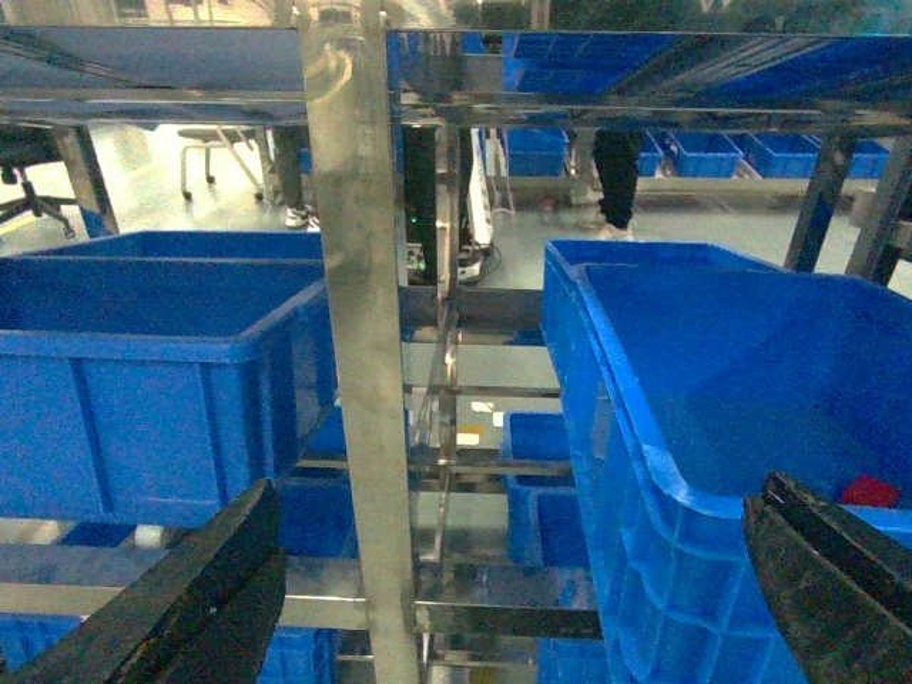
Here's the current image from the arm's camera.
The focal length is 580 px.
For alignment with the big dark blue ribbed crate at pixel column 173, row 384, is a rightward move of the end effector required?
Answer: No.
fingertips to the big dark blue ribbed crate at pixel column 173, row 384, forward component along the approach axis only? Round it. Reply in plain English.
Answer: Around 30 cm forward.
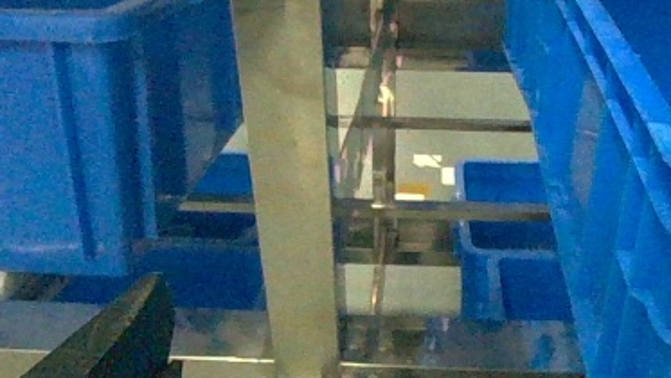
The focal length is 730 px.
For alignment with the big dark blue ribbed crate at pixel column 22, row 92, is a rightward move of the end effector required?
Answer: No.
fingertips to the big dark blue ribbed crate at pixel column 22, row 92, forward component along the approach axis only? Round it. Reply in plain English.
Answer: Around 30 cm forward.
